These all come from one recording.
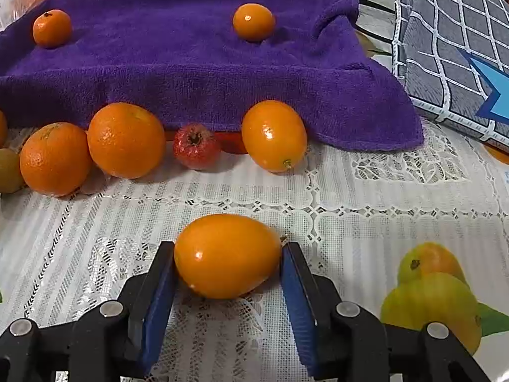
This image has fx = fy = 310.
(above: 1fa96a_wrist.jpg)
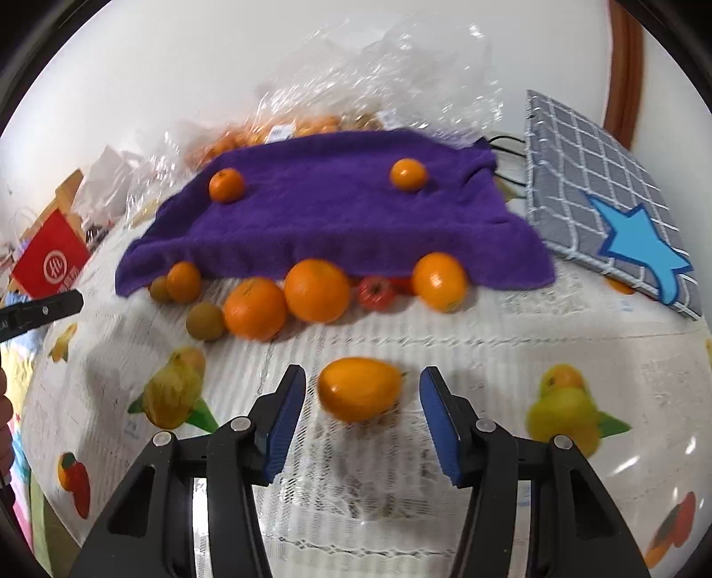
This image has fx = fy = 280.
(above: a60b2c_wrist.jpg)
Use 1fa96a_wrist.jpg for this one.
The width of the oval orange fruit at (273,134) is 3 cm.
